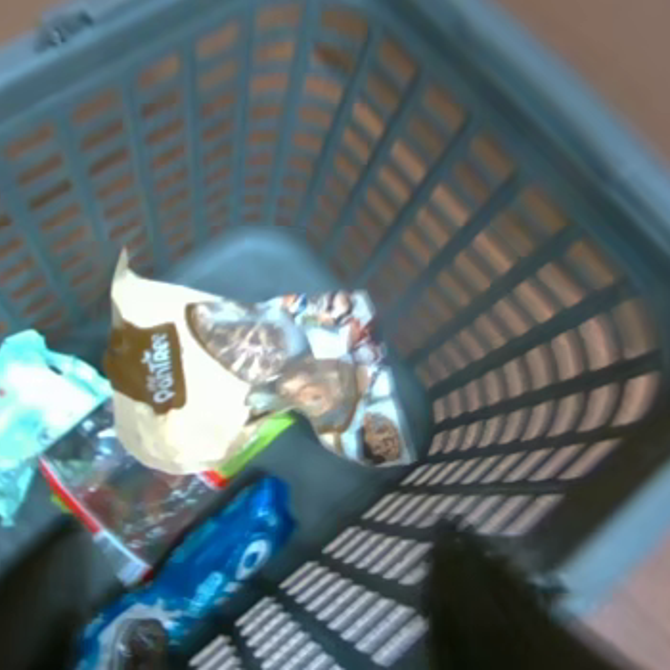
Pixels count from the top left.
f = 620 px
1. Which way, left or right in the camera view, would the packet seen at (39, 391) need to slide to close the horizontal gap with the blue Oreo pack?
right
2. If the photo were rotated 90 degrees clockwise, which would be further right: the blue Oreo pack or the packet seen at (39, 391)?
the packet
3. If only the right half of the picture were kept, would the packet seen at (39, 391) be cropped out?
yes
